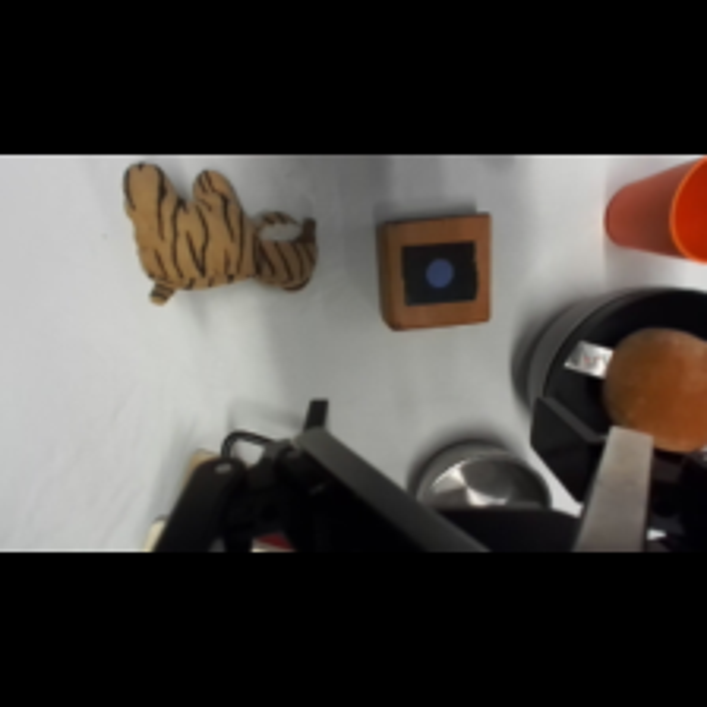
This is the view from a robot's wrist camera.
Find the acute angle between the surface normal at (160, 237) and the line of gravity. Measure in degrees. about 5 degrees
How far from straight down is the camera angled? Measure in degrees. about 16 degrees
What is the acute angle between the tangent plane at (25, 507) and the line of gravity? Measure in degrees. about 90 degrees
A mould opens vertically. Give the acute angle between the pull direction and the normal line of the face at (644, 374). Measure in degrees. about 68 degrees
